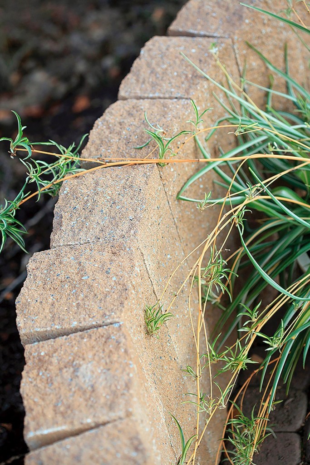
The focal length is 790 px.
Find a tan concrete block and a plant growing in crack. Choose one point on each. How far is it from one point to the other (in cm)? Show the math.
Tan concrete block: pixel (79, 289), depth ≈ 117.4 cm
Plant growing in crack: pixel (155, 318), depth ≈ 118.9 cm
Gap in the image plane ≈ 12.2 cm
Depth gap = 118.9 - 117.4 = 1.5 cm
Total distance = sqrt(gap in the image plane^2 + depth gap^2) = sqrt(12.2^2 + 1.5^2) = 12.3 cm
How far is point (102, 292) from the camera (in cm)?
116.3
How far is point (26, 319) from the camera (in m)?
1.16
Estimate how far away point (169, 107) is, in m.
1.41
